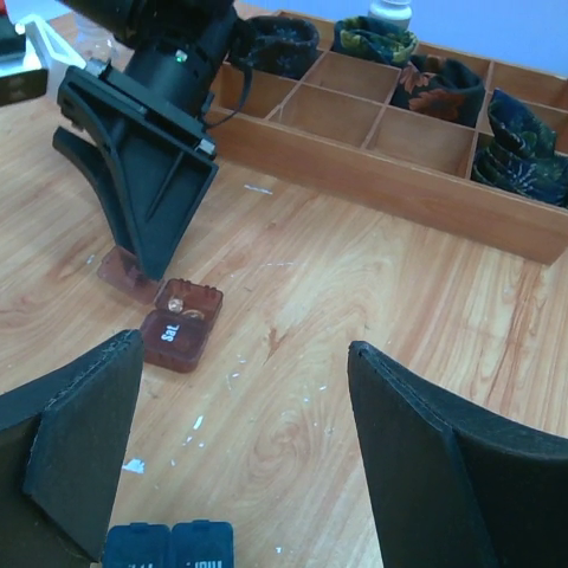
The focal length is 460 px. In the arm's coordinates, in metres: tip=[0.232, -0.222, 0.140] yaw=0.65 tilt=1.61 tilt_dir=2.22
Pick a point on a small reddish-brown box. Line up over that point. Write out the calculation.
Small reddish-brown box: at (118, 271)
Spot straight below the gripper: (235, 485)
Gap right in the image ≈ -0.077 m
Gap up in the image ≈ 0.112 m
Image right, in the arm's axes = (cos(yaw), sin(yaw)) = (cos(0.65), sin(0.65)) = (0.796, 0.605)
Image up, in the arm's axes = (-sin(yaw), cos(yaw)) = (-0.605, 0.796)
Move = gap right · image right + gap up · image up = -0.077 · (0.796, 0.605) + 0.112 · (-0.605, 0.796) = (-0.129, 0.043) m
Target = tip + move = (0.232, -0.222) + (-0.129, 0.043) = (0.103, -0.179) m
Distance to move = √((-0.129)² + 0.043²) = 0.136 m
Lined up already (within 0.02 m)? 0.136 ≥ 0.02, so no
